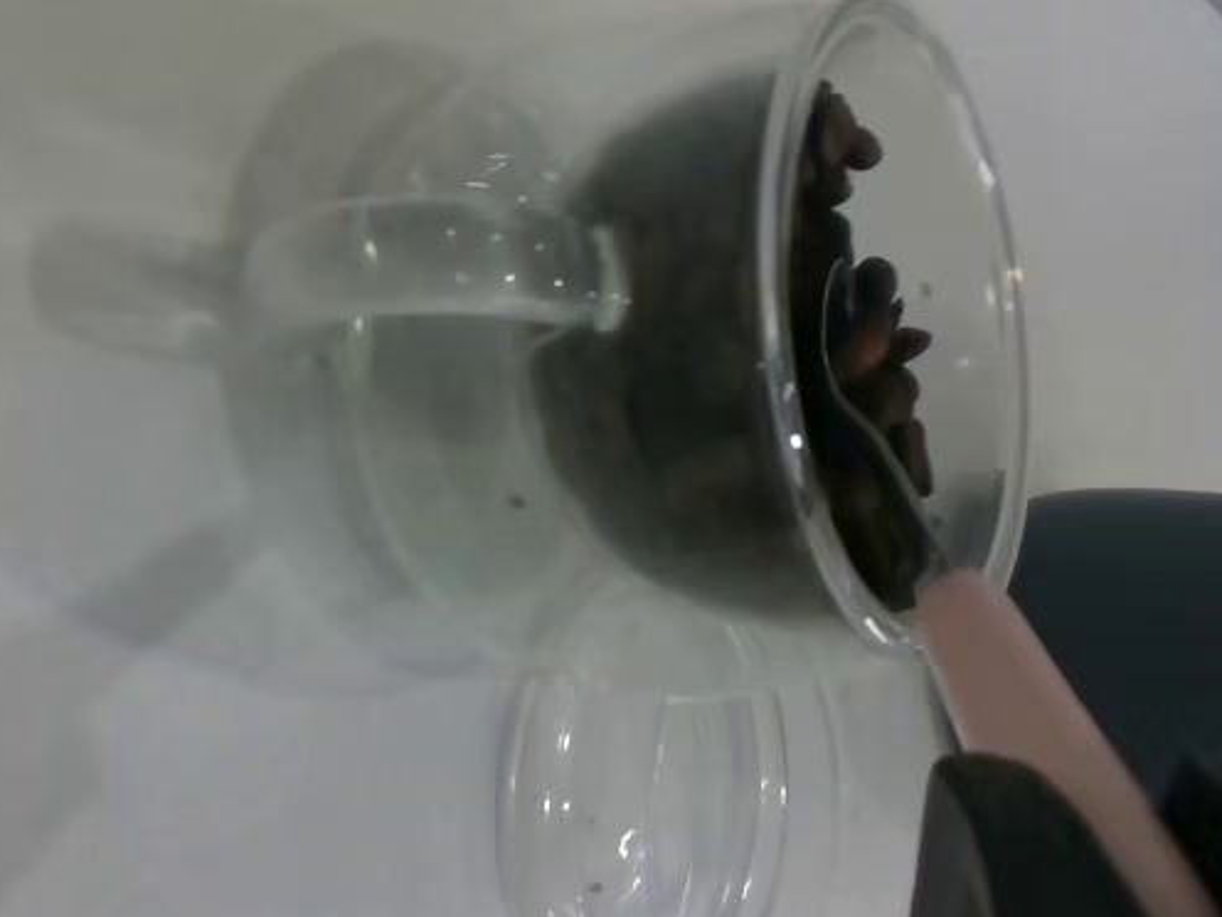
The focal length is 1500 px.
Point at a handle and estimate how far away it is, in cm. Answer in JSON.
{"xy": [383, 255], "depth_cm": 16.8}
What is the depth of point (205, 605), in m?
0.210
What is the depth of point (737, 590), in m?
0.194
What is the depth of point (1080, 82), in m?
0.533
